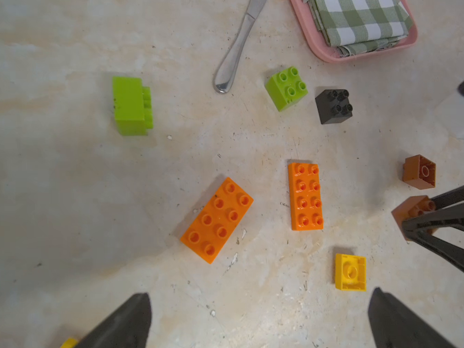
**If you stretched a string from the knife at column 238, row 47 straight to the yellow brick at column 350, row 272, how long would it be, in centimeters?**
24.5 cm.

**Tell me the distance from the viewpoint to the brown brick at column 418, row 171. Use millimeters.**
279 mm.

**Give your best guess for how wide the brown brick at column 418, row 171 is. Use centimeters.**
3.9 cm.

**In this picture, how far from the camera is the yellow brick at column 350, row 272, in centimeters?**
23.5 cm.

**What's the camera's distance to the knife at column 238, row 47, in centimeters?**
24.3 cm.

